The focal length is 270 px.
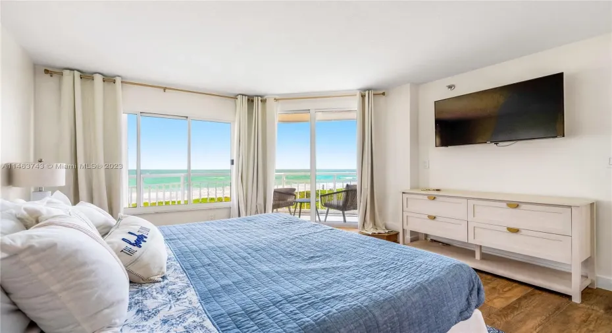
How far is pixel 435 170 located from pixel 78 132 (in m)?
4.63

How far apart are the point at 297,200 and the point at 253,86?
2054 millimetres

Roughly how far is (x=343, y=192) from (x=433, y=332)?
344 cm

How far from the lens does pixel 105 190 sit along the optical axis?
11.1 feet

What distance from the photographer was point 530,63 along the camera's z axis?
291 cm

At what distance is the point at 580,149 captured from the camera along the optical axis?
258 centimetres

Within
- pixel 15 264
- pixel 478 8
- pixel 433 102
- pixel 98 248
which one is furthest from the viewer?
pixel 433 102

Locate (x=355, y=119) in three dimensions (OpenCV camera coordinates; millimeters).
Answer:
(829, -801, 4562)

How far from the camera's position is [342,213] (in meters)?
4.72

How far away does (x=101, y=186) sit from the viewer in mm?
3342

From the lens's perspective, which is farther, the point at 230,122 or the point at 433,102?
the point at 230,122

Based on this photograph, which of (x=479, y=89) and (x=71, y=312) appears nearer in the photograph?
(x=71, y=312)

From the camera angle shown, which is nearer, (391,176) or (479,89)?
(479,89)

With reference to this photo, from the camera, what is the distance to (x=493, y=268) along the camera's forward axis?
277cm

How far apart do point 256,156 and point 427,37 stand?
2939mm

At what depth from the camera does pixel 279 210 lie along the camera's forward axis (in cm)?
512

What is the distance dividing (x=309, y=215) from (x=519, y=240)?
325 centimetres

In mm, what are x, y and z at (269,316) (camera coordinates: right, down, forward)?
(-127, 518, 937)

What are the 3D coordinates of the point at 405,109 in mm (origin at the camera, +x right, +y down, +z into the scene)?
(1469, -844, 3977)

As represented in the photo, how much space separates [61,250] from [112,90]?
3.49 meters

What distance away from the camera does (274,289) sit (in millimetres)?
1134

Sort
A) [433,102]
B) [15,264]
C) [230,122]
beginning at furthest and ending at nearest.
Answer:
[230,122] > [433,102] > [15,264]

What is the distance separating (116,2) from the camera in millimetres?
1974
